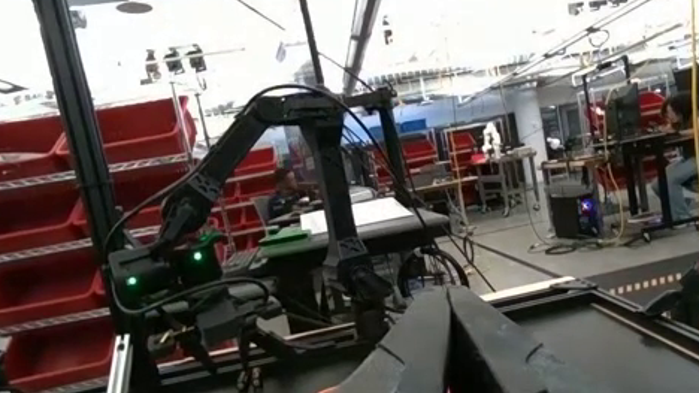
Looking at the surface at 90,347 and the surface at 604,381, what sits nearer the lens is the surface at 604,381.
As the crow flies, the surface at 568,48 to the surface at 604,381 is 4.83 meters.
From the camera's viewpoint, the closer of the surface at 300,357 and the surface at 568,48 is the surface at 300,357.
